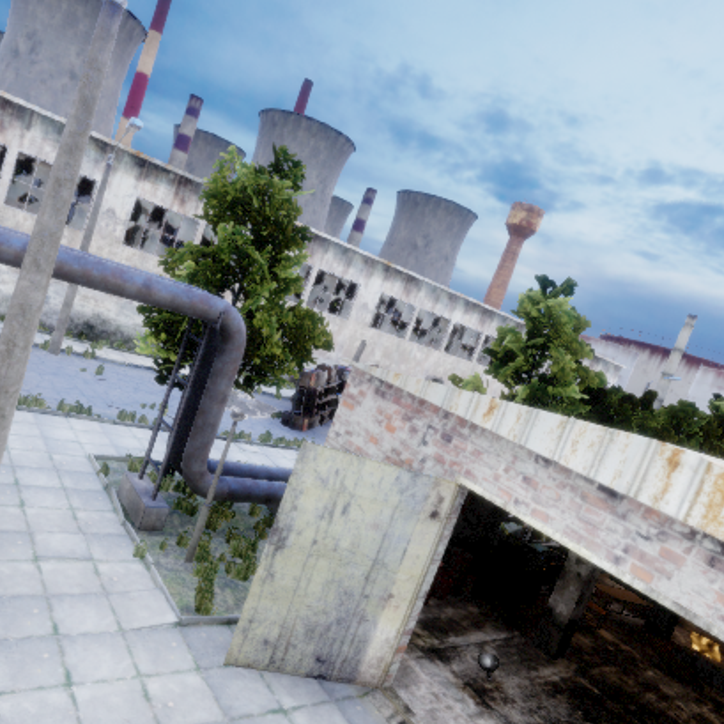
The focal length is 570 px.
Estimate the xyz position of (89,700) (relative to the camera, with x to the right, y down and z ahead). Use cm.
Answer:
(-367, 453, 720)

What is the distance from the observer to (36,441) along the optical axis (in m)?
14.2

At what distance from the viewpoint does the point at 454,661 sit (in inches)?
463

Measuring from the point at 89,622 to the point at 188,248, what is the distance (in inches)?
332

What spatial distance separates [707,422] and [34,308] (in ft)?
121

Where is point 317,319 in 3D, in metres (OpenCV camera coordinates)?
(-1.22, -1.09, 14.61)

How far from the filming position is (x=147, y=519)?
471 inches

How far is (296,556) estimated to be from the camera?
8839mm

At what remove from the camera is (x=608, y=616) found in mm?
17682

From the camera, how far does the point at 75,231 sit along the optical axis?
26648 mm

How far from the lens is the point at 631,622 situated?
709 inches

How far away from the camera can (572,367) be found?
23004mm

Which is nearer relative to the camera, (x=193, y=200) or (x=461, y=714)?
(x=461, y=714)

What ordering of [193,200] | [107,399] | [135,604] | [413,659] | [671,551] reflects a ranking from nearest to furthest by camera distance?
[671,551] → [135,604] → [413,659] → [107,399] → [193,200]

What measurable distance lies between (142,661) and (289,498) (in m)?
3.33

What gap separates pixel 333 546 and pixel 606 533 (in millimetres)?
3860

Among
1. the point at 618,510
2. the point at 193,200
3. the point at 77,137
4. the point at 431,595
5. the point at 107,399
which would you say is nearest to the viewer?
the point at 77,137

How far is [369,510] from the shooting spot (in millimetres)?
9097

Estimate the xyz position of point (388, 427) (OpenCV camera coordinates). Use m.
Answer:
(0.44, 1.26, 11.01)

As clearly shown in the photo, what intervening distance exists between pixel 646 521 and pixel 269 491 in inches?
346

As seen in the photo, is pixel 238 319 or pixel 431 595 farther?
pixel 431 595

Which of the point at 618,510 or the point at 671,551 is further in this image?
the point at 618,510

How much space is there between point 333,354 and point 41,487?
27.7 meters
